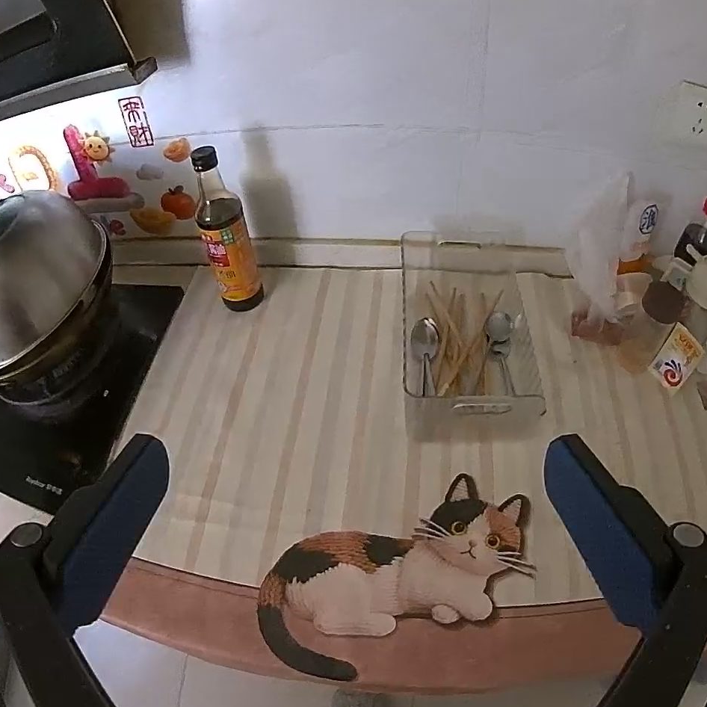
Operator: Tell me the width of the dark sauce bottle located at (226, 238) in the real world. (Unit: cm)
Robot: 6.3 centimeters
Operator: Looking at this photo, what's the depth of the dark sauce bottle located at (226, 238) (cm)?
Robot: 56.0 centimeters
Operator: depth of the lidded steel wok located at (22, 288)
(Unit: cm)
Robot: 42.5 centimeters
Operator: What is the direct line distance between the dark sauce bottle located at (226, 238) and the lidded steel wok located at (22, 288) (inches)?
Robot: 10.4 inches
